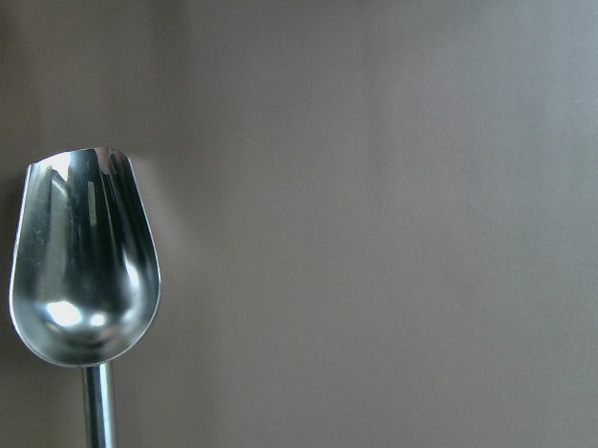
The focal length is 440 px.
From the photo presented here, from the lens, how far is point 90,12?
309 mm

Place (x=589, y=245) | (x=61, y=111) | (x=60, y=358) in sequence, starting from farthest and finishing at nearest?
(x=589, y=245) > (x=61, y=111) > (x=60, y=358)

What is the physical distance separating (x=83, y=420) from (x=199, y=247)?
0.513ft

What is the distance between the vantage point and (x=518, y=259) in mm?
333

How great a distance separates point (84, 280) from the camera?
0.959 ft

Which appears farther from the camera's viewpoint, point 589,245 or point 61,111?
point 589,245

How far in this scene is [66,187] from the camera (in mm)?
293

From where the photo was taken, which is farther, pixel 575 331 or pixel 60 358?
pixel 575 331

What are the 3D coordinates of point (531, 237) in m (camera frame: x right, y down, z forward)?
(0.175, 0.010, 0.332)

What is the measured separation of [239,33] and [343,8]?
0.252ft

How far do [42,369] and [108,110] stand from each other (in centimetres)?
19.6

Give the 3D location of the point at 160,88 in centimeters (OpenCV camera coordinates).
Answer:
(-9.9, -9.7, 31.4)

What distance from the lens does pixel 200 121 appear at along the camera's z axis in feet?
1.039

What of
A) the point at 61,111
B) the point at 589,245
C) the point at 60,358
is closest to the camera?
the point at 60,358

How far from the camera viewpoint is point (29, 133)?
0.312 m

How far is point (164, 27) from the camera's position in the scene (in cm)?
31.1

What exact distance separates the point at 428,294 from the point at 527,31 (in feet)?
0.680

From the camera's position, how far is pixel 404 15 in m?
0.317

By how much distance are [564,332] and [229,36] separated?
33.4cm

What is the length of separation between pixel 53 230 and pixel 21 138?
0.253 ft

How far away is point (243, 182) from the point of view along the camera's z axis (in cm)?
32.1

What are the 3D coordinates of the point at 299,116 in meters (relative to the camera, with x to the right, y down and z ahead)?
(0.000, -0.078, 0.319)
